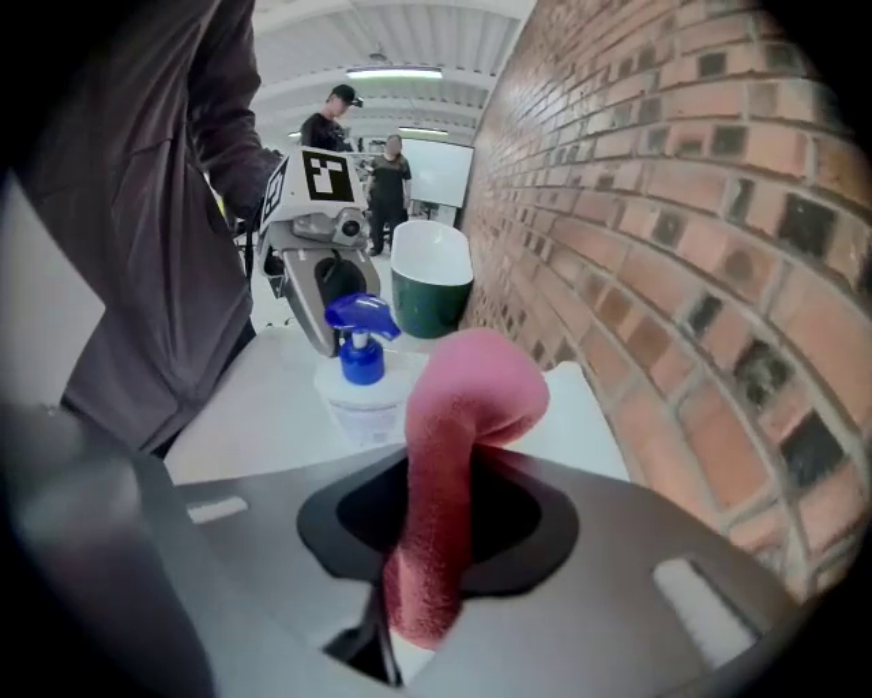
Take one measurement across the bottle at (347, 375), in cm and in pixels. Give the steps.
True span ≈ 6.6 cm
Edges: (315, 385), (400, 361)
Span in the image = √((400 - 315)² + (385 - 361)²) = 88 px
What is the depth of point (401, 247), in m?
1.538
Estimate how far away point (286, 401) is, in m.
0.225
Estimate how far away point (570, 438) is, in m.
0.230
